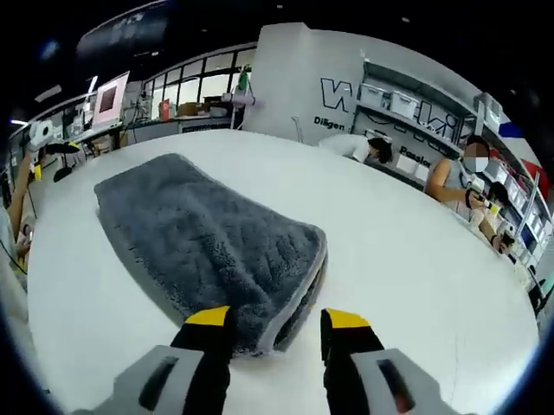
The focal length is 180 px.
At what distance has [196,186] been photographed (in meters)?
0.238

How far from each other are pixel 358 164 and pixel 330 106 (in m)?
1.931

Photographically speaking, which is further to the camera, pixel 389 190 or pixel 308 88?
pixel 308 88

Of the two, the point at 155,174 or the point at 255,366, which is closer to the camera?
the point at 255,366

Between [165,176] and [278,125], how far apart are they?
2667 mm

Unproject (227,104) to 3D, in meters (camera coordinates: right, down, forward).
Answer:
(-0.777, -1.828, 2.297)

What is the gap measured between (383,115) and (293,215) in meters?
2.513

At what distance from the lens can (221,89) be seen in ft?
10.028

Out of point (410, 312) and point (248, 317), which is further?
point (410, 312)

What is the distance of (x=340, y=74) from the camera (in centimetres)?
180.1

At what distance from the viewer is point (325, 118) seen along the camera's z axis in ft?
7.339

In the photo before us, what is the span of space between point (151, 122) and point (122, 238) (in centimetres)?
234.5

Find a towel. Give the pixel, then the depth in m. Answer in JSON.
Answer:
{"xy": [222, 244], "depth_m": 0.152}

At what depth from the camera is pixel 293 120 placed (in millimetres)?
2407

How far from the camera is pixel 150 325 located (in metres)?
0.109

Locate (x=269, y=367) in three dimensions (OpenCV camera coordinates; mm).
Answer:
(-6, 110, 106)

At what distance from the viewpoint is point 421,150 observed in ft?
5.797

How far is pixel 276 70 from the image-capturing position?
204.4 cm
